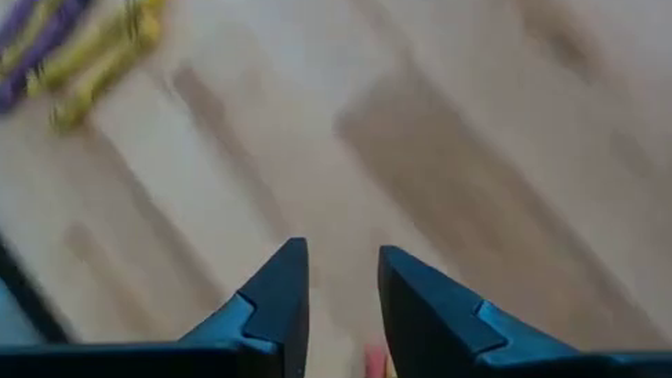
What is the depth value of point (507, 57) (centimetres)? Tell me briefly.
Roughly 15.9 centimetres.
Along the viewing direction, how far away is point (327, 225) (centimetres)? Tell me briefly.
Its depth is about 18.6 centimetres.
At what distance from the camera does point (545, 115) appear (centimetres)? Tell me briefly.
Roughly 15.9 centimetres.
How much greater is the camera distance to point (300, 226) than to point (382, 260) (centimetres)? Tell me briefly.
Point (300, 226) is farther by 8.8 centimetres.
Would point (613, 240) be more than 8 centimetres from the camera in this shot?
Yes.
